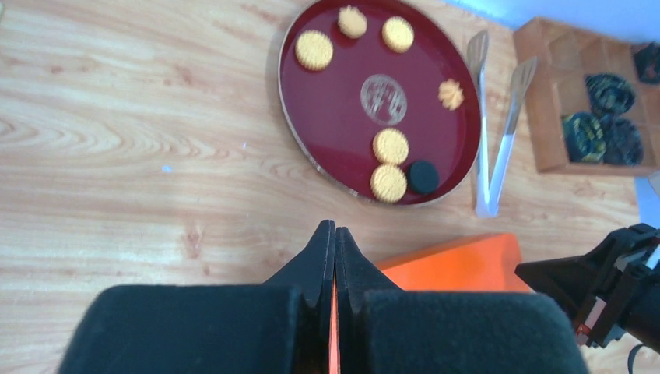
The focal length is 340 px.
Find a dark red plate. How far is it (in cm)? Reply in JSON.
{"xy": [338, 114], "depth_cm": 42.3}
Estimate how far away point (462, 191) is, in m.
0.48
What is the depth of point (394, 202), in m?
0.42
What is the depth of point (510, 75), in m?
0.57
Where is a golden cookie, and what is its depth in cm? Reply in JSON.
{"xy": [312, 43], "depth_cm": 41.7}
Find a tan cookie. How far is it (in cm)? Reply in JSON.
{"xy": [391, 142], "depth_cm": 43.3}
